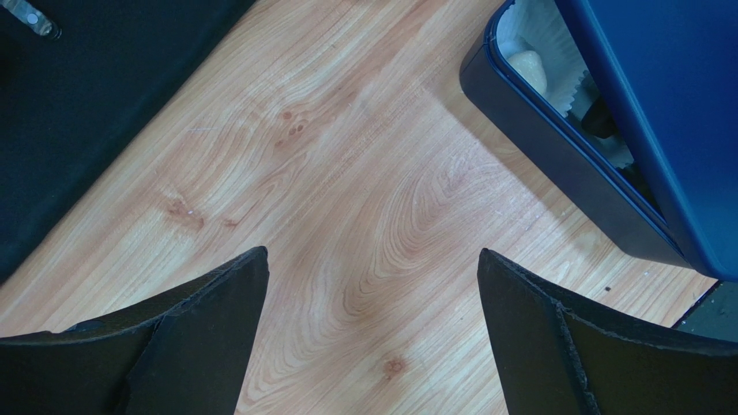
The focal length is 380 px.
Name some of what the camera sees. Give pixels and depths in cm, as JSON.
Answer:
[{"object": "lid", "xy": [667, 104], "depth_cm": 17.5}, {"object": "box", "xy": [554, 147], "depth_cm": 20.8}]

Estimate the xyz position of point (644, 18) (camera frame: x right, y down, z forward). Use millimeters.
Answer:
(127, -91, 174)

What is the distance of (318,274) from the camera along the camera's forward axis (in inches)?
9.55

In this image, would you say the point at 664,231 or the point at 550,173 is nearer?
the point at 664,231

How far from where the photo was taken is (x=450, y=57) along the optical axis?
24.1 cm

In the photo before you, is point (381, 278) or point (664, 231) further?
point (381, 278)

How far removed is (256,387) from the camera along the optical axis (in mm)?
243

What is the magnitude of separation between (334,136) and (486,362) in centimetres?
17.9

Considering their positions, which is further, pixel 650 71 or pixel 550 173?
pixel 550 173

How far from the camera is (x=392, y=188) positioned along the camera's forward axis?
242 mm

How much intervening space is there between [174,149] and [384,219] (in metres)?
0.142

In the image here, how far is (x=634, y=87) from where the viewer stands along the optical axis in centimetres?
17.4

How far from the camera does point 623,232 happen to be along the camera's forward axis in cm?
22.5

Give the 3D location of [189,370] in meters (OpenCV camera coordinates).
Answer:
(-0.043, 0.037, 0.085)

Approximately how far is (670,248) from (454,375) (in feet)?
0.477

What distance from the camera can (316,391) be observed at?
24.5 cm

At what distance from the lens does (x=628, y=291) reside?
248mm

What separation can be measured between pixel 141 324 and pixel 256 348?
186mm
